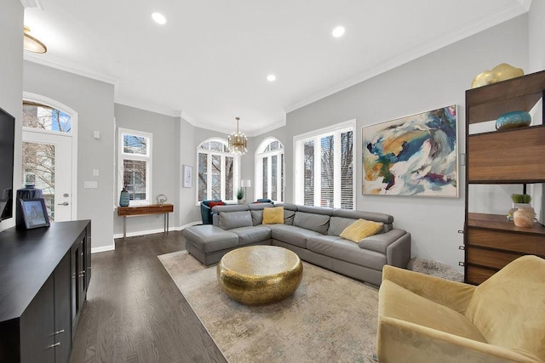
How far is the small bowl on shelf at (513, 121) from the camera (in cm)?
155.0
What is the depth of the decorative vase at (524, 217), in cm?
160.9
